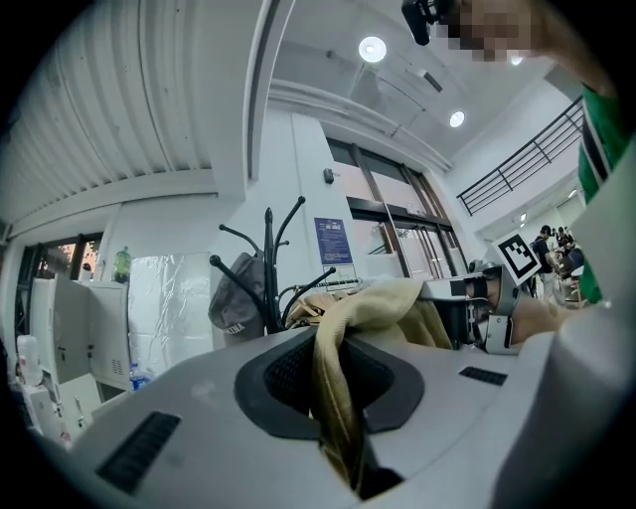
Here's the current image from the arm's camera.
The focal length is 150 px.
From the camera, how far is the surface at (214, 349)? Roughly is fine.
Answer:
It's about 17 inches away.
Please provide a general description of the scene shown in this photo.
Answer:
A wide-angle view shows a white indoor space with a black coat stand, metal cabinets and tall windows. In the foreground, a tan fabric item is draped over a pale surface with a dark, angular opening. A person in green is partly visible at the right, and other people are in the background.
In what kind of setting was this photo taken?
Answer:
An indoor room with white walls.
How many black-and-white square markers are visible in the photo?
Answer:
One.
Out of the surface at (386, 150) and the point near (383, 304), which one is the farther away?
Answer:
The surface at (386, 150) is the farther one.
